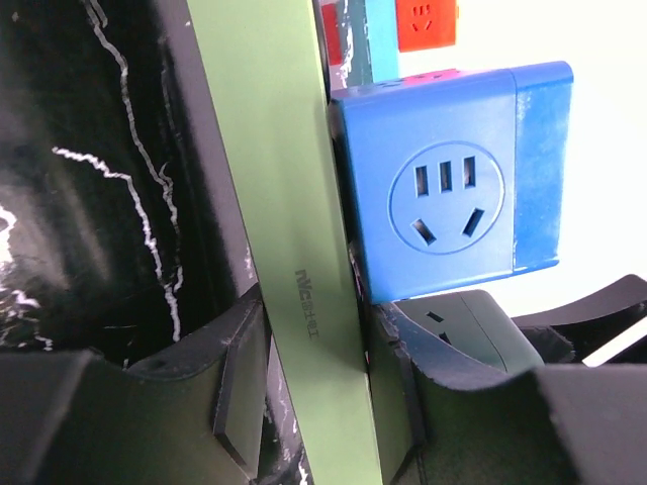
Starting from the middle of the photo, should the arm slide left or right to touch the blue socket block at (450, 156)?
right

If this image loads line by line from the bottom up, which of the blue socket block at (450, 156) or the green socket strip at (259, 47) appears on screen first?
the blue socket block

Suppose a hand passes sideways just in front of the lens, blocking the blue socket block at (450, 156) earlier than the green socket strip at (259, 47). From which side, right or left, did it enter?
right

